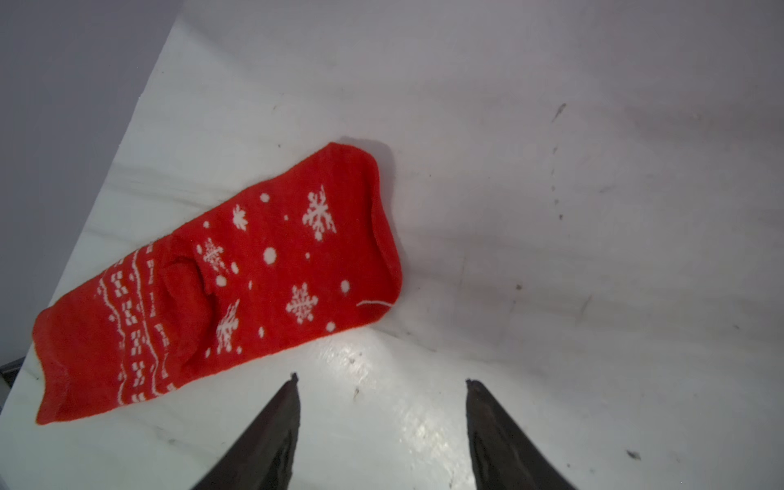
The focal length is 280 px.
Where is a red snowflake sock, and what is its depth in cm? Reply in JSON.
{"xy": [279, 271], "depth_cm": 12.9}
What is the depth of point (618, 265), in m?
0.105
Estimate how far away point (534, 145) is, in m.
0.112
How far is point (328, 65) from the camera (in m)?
0.135
